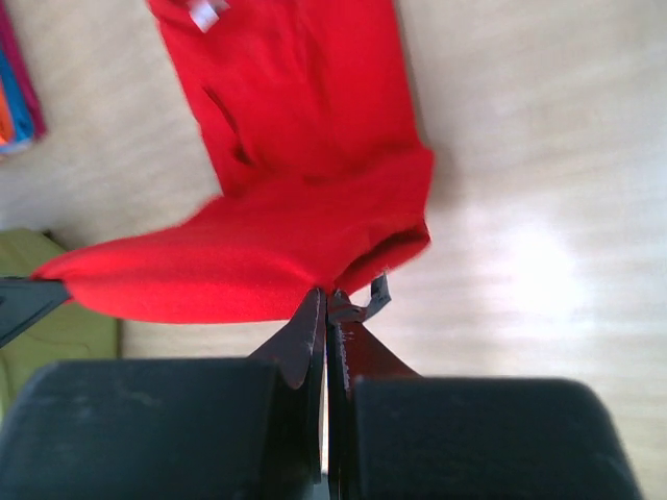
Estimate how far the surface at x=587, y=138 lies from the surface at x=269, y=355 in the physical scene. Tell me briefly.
That's roughly 25.8 centimetres.

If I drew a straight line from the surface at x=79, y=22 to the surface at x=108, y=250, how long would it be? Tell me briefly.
approx 37.1 centimetres

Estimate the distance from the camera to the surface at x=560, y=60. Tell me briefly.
It's about 24.9 centimetres away.

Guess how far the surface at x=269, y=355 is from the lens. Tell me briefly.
Looks like 8.4 centimetres.

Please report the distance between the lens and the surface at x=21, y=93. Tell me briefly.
Depth: 51.3 centimetres.

